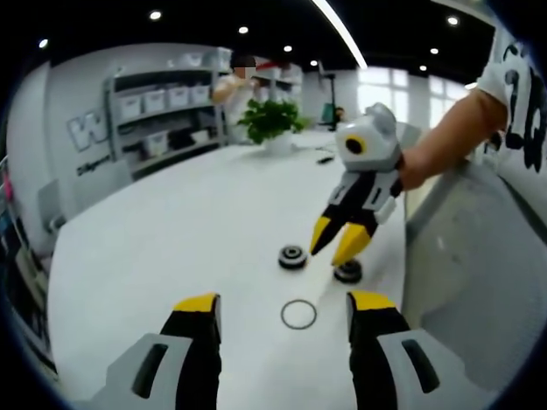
Tell me how far into the scene the surface at x=242, y=237 sits, measured from the camera. [centimetres]

approx. 34.7 cm

Who is nearer to the camera, the surface at x=388, y=192 or the surface at x=285, y=137?

the surface at x=388, y=192

Tell me if the surface at x=371, y=83 is beyond 300 cm from the camera.

yes

depth from camera for the surface at x=326, y=107
[centimetres]

approx. 188.9 cm

Camera-to-surface at x=368, y=145 range? [centimetres]

approx. 18.4 cm

Work out how far the surface at x=354, y=66 is from the camera's viewpoint. [centimetres]

approx. 370.7 cm

Kindly provide the distance between the surface at x=371, y=83 and the surface at x=242, y=237. [centimetres]

approx. 538.1 cm

